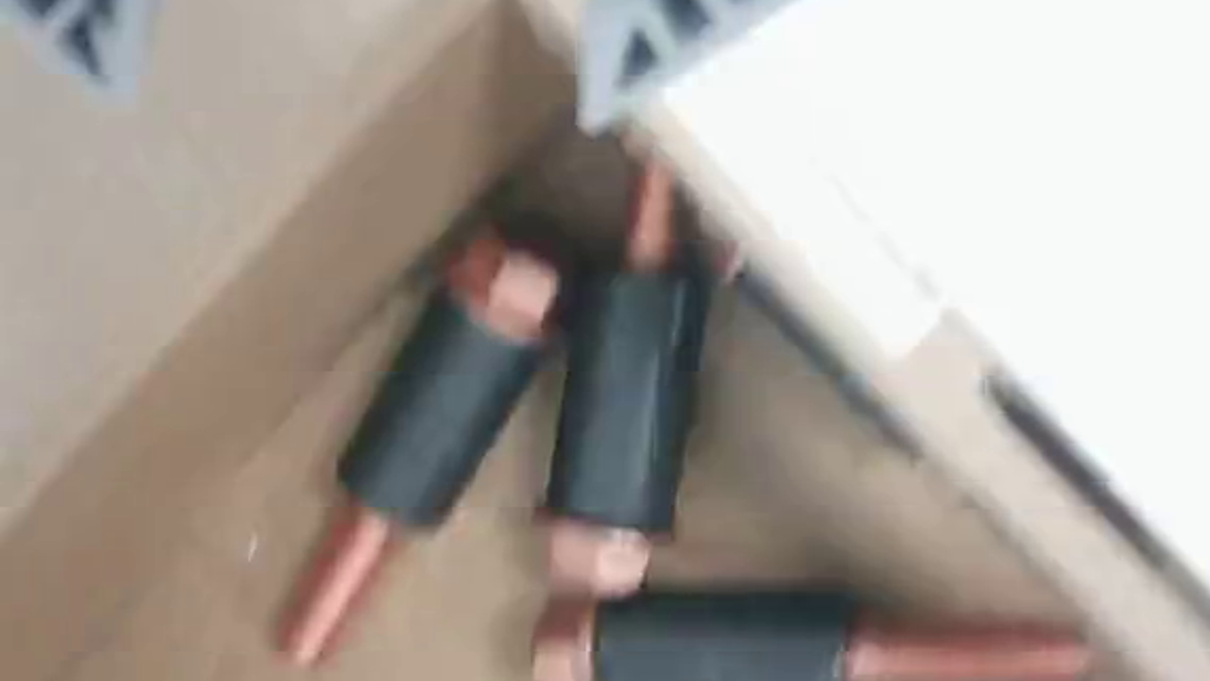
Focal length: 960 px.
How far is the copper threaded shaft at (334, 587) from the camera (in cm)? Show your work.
Real size ≈ 3.4 cm
Edges: (293, 661), (375, 515)
Size in pixels = √((375 - 293)² + (661 - 515)²) = 167 px
Distance from the camera = focal length · real size / size in pixels = 960 · 3.4 / 167 = 19.5 cm
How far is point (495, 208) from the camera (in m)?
0.222
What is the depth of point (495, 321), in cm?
19.8
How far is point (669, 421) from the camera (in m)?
0.197
